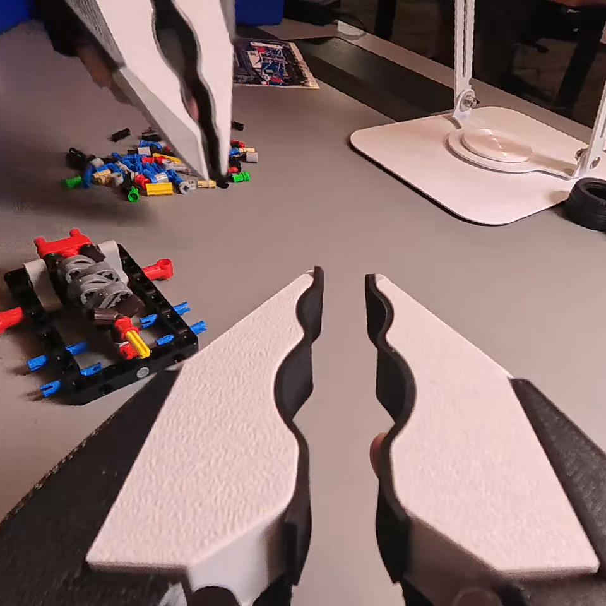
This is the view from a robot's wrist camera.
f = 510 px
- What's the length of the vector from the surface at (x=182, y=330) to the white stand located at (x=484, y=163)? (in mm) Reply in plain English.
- The straight-line distance between the surface at (x=182, y=330) and the white stand located at (x=484, y=163) is 297 mm.
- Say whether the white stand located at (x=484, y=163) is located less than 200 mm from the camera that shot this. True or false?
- false
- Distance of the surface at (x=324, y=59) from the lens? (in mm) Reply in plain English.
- The surface at (x=324, y=59) lies at roughly 617 mm from the camera.
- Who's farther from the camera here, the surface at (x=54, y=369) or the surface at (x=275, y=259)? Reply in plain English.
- Measured from the camera, the farther of the surface at (x=54, y=369) and the surface at (x=275, y=259) is the surface at (x=275, y=259).
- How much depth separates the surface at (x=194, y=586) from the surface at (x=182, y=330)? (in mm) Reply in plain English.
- The distance from the camera to the surface at (x=182, y=330) exceeds that to the surface at (x=194, y=586) by 178 mm.
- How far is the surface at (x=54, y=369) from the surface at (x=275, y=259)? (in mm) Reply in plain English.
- The distance of the surface at (x=54, y=369) from the surface at (x=275, y=259) is about 130 mm.
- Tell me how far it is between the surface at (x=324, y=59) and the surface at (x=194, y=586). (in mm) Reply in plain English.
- Straight-line distance, the surface at (x=324, y=59) to the surface at (x=194, y=586): 643 mm.
